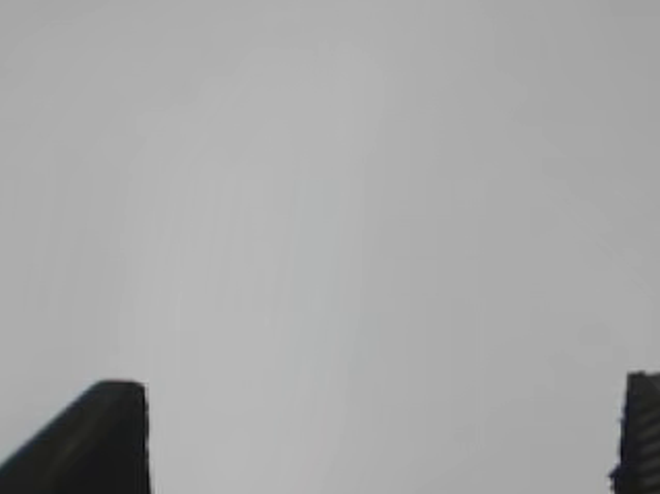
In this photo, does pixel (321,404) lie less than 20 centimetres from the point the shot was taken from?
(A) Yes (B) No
B
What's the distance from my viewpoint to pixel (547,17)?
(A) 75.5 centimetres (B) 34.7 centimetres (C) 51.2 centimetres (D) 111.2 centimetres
C
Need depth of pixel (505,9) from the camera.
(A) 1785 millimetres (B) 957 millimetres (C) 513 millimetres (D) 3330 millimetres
C
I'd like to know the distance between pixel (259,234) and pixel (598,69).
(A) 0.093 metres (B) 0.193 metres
B
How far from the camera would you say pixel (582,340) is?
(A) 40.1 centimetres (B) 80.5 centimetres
A
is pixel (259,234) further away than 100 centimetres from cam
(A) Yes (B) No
B
